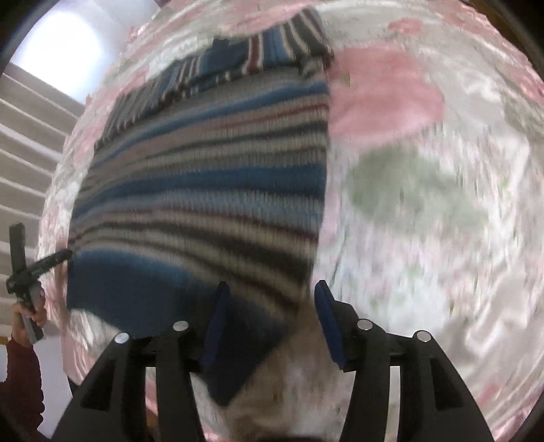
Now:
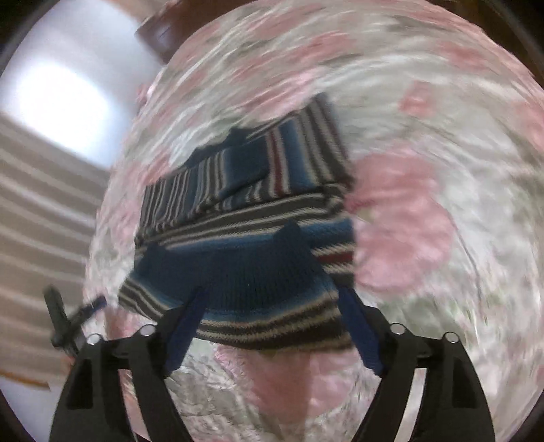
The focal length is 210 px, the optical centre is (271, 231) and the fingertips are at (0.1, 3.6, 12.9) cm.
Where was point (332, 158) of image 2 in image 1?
[311, 39]
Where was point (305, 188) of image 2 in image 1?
[279, 62]
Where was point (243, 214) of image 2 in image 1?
[209, 93]
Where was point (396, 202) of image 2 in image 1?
[378, 76]
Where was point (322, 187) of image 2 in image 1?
[298, 62]
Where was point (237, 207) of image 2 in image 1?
[205, 89]
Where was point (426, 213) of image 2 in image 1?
[410, 84]
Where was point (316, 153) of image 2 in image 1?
[295, 37]
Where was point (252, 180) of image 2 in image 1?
[225, 68]
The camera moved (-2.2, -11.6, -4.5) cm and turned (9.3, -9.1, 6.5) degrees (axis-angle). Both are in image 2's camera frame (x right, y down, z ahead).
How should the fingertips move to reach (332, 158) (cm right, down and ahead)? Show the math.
Same point in image 1: (311, 39)
Lens distortion: too large to triangulate
Estimated depth ≈ 25.0 cm
Right of the camera ≈ 7.7 cm
Down from the camera ≈ -9.3 cm
Offset = (right, down, depth) - fingertips = (7.7, -9.3, 25.0) - (0.1, 3.6, 12.9) = (7.6, -12.9, 12.1) cm
Between the fingers? no
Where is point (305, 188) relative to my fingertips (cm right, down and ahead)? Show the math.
Same point in image 1: (279, 62)
Lens distortion: too large to triangulate
Estimated depth ≈ 27.0 cm
Right of the camera = (x - centre x) · depth / focal length = (305 - 271) · 27.0 / 210 = 4.4 cm
Down from the camera = (y - centre y) · depth / focal length = (188 - 231) · 27.0 / 210 = -5.5 cm
Offset = (right, down, depth) - fingertips = (4.4, -5.5, 27.0) - (0.1, 3.6, 12.9) = (4.3, -9.1, 14.1) cm
Between the fingers? no
